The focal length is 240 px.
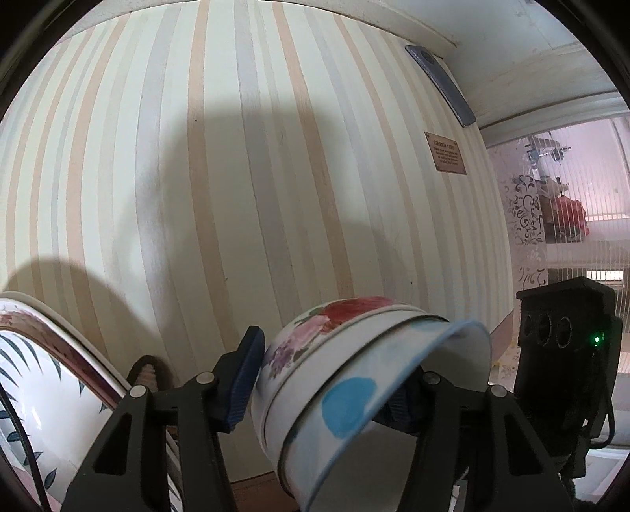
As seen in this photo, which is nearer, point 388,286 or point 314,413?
point 314,413

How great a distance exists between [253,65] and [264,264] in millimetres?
175

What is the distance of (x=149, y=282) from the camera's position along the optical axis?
0.404 ft

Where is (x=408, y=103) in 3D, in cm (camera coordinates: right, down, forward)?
(10.9, -19.0, 22.3)

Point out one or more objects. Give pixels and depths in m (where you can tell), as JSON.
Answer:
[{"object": "bowls", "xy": [354, 374], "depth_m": 0.065}, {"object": "plate", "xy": [43, 394]}]

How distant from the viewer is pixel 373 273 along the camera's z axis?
0.618 feet

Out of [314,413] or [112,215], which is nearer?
[314,413]

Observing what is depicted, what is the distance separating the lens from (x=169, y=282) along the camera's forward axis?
0.129 meters

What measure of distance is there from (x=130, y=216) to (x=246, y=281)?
0.091 m

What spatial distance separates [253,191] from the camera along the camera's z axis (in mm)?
152

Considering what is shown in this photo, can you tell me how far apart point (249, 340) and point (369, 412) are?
64mm

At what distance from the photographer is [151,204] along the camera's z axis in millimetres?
125

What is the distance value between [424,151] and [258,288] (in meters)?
0.222

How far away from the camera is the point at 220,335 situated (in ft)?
0.460

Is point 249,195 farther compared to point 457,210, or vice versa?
point 457,210

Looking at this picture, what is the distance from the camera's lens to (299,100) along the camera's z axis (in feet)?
0.550

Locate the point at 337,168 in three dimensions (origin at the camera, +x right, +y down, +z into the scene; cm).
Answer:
(1.7, -7.6, 17.9)

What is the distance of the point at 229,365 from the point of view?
8.4 cm
